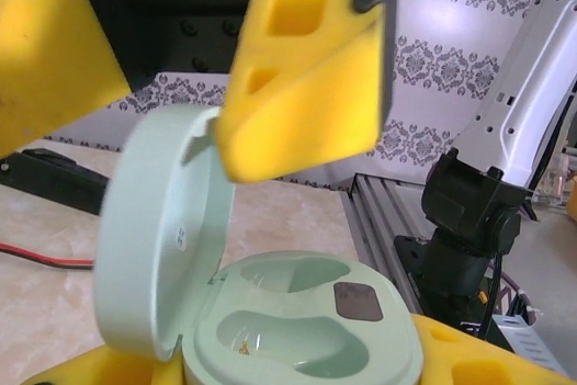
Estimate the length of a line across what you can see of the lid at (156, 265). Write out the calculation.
Actual size ≈ 3.8 cm
Opposite edges: (141, 353), (184, 106)
Size in pixels = √((184 − 141)² + (353 − 106)²) = 251 px
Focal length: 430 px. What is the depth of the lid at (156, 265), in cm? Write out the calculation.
Depth = focal length × actual size ÷ size in pixels = 430 × 3.8 ÷ 251 = 6.5 cm
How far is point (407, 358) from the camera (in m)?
0.065
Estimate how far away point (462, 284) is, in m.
0.437
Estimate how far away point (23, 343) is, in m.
0.304
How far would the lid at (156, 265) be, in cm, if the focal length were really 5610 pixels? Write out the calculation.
Depth = focal length × actual size ÷ size in pixels = 5610 × 3.8 ÷ 251 = 84.9 cm
